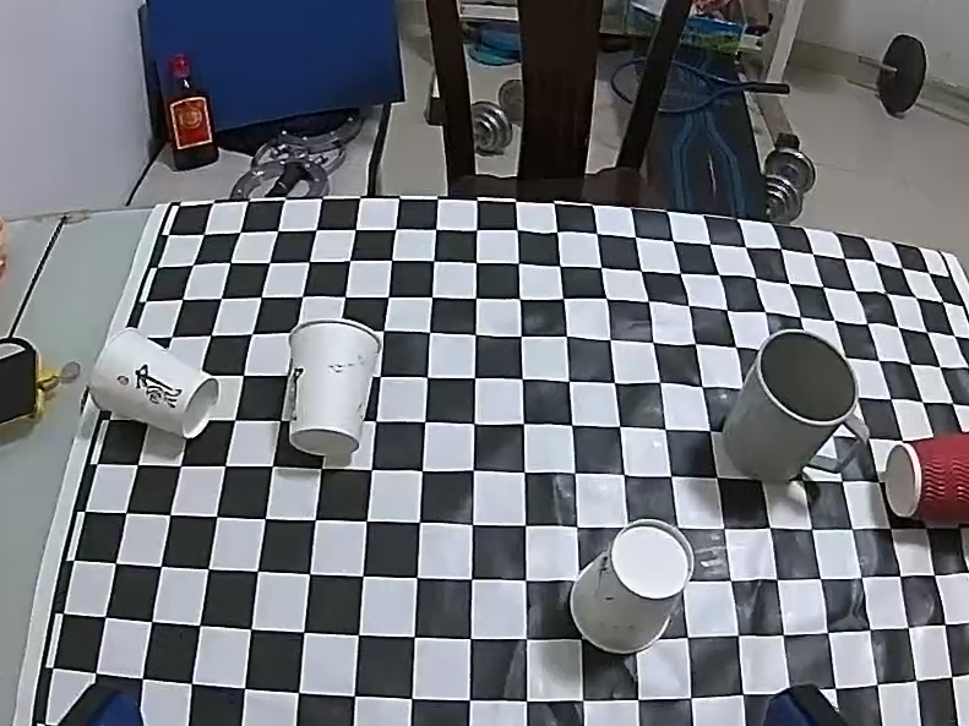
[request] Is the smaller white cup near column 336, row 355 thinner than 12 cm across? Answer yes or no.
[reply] yes
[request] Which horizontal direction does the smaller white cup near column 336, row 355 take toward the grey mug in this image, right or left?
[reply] right
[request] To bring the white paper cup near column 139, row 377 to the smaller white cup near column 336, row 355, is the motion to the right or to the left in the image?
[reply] right
